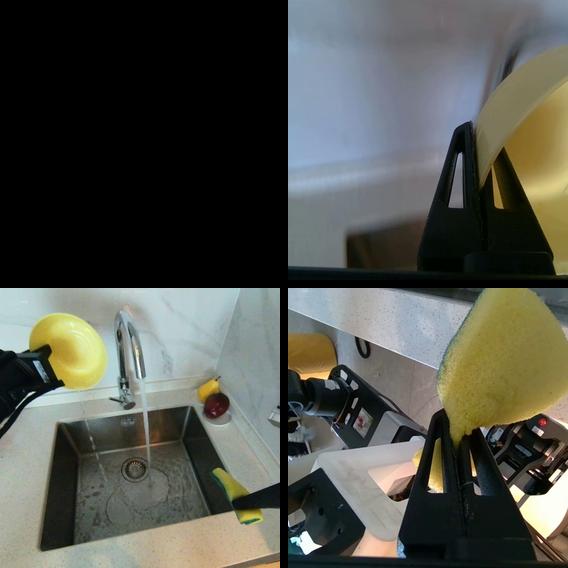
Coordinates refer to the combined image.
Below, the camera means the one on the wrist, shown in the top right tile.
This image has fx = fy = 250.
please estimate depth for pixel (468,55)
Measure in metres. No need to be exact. 0.40 metres.
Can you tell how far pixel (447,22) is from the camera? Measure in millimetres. 363 millimetres.
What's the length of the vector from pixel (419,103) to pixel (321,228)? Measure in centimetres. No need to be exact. 27 centimetres.
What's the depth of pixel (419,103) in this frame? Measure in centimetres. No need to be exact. 44 centimetres.
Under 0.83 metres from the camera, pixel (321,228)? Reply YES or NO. YES.
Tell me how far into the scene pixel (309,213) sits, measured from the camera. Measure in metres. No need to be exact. 0.48 metres.
